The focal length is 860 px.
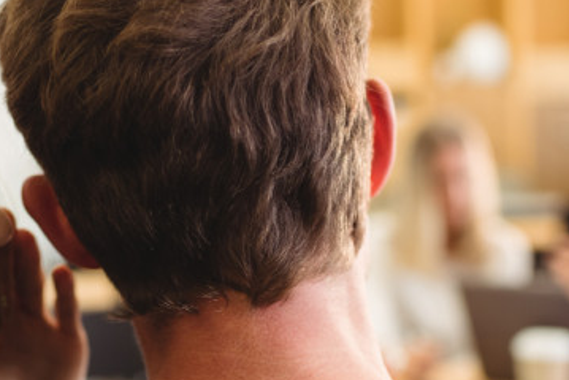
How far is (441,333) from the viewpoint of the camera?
11.3 feet

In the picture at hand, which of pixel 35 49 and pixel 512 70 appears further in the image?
pixel 512 70

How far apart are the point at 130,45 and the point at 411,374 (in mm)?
1962

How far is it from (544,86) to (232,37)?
7.27 m

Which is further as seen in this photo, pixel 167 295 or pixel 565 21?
pixel 565 21

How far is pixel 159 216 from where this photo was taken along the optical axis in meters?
0.72

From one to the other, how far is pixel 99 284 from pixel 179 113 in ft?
12.8

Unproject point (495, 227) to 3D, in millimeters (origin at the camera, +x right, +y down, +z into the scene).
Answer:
(868, 157, 3633)

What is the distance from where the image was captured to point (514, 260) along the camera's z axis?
11.6 ft

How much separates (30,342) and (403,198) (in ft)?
9.19

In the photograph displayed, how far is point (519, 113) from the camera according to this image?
7.46m

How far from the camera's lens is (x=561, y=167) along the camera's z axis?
7392 millimetres

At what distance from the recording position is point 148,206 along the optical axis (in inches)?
28.3

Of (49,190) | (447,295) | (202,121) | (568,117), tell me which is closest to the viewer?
(202,121)

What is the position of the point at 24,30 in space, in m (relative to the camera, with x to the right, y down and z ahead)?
(-0.23, -0.14, 0.76)

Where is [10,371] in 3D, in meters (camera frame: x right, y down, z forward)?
(-0.34, 0.22, 1.04)

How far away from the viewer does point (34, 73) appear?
74 centimetres

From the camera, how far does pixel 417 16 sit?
7665 millimetres

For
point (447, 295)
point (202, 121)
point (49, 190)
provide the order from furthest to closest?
point (447, 295) → point (49, 190) → point (202, 121)

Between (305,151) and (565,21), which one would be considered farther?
(565,21)

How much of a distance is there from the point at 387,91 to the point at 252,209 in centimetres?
18

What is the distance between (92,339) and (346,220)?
2.31m

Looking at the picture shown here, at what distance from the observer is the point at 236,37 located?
69cm
